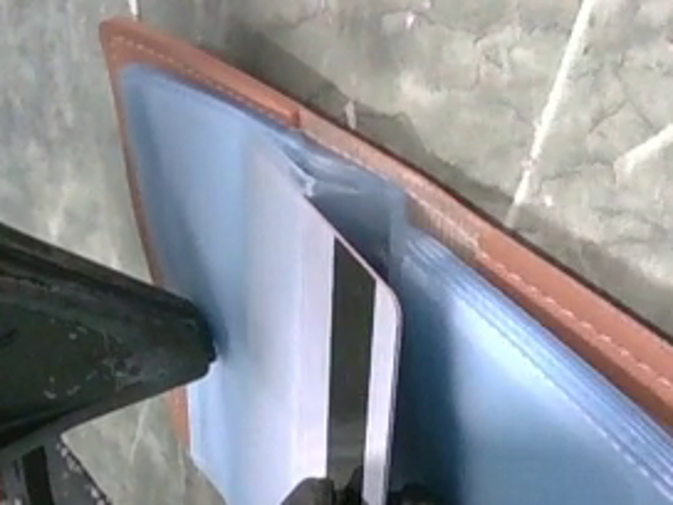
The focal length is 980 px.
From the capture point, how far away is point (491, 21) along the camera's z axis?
12.0cm

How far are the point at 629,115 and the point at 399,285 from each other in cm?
4.1

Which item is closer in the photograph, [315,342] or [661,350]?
[661,350]

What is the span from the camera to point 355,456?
14.3cm

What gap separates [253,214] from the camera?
6.31 inches

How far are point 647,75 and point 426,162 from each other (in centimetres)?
4.1

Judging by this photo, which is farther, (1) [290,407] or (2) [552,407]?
(1) [290,407]

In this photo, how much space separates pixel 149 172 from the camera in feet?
0.653

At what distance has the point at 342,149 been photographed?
15.1 cm

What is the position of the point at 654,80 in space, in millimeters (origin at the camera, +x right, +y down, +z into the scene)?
(33, -17, 100)

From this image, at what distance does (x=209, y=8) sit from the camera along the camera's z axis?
0.185 metres

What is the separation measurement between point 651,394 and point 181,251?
0.113 meters

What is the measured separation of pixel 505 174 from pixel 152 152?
0.301 ft

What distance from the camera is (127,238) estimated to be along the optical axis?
0.822 feet

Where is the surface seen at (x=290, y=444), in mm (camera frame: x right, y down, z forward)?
(-8, 33, 164)

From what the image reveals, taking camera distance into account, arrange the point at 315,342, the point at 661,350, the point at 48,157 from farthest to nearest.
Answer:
the point at 48,157, the point at 315,342, the point at 661,350

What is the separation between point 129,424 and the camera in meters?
0.288

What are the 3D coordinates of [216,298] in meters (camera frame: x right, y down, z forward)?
(-0.022, 0.009, 0.185)

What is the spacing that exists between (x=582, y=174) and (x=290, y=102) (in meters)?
0.062

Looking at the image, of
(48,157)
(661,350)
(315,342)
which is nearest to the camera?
(661,350)

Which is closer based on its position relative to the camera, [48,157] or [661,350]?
[661,350]

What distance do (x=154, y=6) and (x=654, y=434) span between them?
0.143m

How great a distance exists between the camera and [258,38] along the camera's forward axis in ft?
0.562
